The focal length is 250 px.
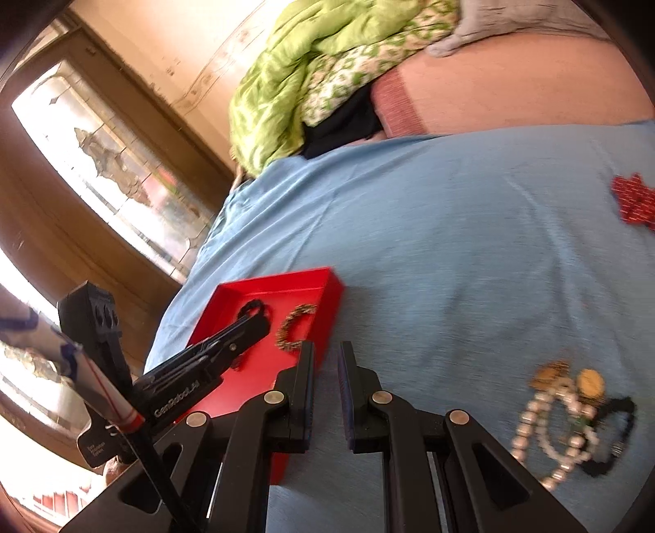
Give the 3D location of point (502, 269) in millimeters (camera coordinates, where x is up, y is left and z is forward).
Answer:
(13, -170, 194)

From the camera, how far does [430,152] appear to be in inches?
14.98

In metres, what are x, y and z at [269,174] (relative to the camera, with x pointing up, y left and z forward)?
(0.305, 0.150, 0.646)

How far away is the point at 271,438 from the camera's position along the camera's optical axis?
6.6 cm

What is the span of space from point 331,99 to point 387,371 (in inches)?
23.09

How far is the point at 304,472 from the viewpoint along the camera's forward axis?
179mm

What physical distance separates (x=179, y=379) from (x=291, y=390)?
7.5 cm

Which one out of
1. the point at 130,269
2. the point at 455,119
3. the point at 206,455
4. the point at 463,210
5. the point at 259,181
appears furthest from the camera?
the point at 130,269

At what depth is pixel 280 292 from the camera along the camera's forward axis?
35.6 centimetres

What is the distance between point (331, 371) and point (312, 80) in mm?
672

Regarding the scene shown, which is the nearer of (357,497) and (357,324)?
(357,497)

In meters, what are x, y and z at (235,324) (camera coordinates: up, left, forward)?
(-0.036, 0.077, 0.208)

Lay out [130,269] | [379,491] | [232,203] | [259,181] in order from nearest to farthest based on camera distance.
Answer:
[379,491] < [259,181] < [232,203] < [130,269]

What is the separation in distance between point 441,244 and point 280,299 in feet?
0.73

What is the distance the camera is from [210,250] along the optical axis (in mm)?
650

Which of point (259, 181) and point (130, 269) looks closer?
point (259, 181)

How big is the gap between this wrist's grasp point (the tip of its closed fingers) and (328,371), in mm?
123

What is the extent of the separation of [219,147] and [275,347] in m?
1.18

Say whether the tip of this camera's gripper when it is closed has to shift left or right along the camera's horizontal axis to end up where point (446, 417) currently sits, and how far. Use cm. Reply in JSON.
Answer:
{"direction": "right", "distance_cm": 3.9}

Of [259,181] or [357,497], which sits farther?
[259,181]

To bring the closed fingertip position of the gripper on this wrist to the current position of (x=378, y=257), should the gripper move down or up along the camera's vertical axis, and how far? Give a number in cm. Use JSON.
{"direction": "up", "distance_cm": 6.7}

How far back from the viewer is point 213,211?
43.20 inches

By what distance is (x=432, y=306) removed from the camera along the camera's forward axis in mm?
220

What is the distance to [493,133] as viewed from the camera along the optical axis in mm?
315

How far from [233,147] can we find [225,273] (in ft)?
1.73

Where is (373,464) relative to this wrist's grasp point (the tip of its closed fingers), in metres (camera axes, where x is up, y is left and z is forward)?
(-0.106, -0.039, 0.028)

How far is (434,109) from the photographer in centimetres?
38.5
